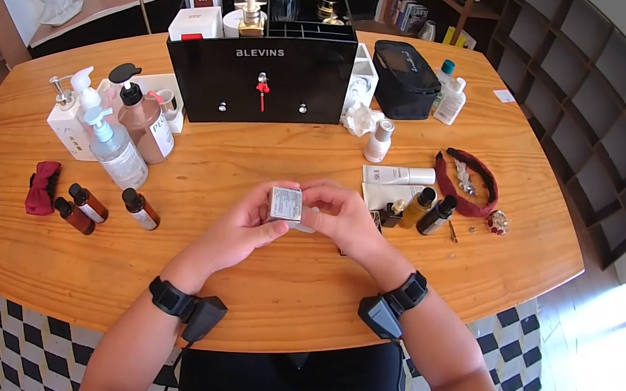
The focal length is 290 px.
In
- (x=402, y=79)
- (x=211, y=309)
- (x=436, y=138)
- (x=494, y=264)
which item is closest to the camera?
(x=211, y=309)

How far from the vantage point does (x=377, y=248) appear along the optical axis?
344 millimetres

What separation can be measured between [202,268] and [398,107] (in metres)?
0.481

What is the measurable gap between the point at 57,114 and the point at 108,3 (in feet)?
5.422

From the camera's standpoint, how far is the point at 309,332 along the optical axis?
0.376 metres

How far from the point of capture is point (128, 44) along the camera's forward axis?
0.669m

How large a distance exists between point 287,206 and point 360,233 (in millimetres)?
93

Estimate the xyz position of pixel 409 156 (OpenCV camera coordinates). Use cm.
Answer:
(19.3, -7.4, 55.5)

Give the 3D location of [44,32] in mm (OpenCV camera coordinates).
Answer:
(-1773, -1062, 1078)

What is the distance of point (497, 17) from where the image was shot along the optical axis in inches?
65.70

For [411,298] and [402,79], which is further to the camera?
[402,79]

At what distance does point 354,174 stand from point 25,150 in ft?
2.444

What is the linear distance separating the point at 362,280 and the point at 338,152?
0.236 m

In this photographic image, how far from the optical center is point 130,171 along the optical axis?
1.336 ft

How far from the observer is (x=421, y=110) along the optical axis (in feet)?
1.933

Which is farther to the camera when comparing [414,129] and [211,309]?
[414,129]

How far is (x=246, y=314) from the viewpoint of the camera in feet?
1.256

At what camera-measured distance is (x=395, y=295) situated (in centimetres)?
35.1

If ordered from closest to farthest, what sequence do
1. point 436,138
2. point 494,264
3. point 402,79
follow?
point 494,264 → point 402,79 → point 436,138

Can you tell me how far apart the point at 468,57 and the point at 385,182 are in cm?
63.8

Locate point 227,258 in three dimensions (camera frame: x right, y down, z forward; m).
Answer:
(-0.103, 0.079, 0.340)

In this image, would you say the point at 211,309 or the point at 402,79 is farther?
the point at 402,79

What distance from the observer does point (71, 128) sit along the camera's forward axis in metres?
0.373
